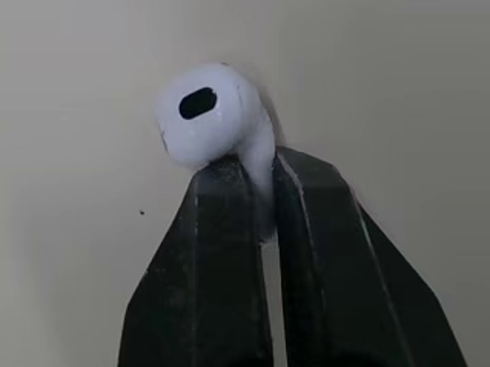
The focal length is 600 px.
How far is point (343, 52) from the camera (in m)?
0.103
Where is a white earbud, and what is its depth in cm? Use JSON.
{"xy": [212, 115], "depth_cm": 8.9}
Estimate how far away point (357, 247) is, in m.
0.070
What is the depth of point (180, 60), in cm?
10.4
